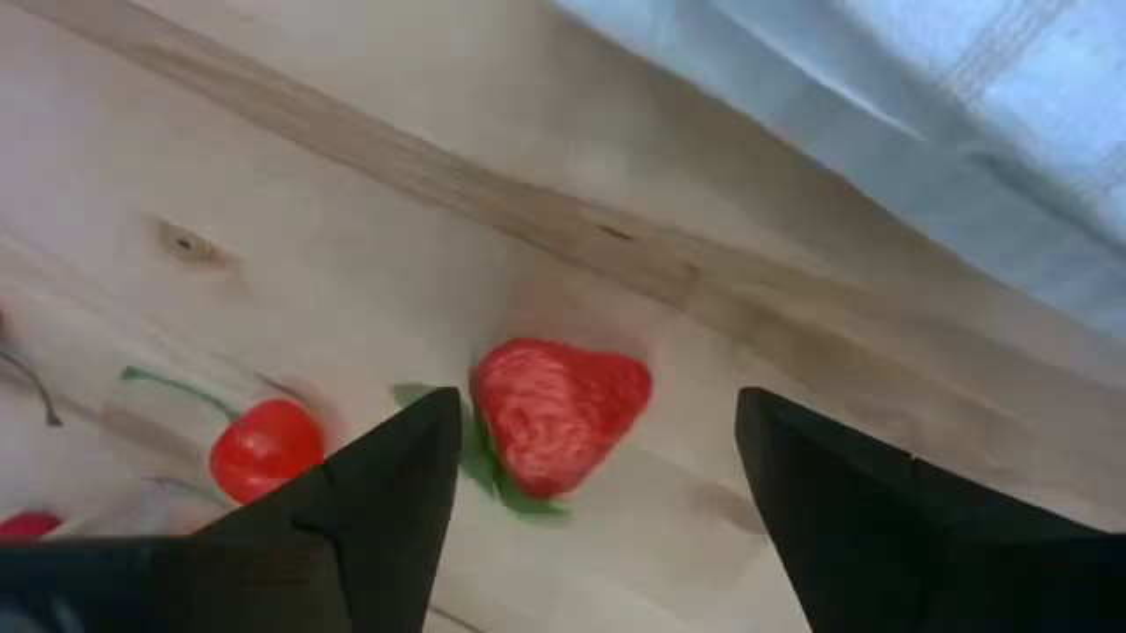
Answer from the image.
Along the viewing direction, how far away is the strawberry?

10.8 centimetres

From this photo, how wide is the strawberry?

3.0 centimetres

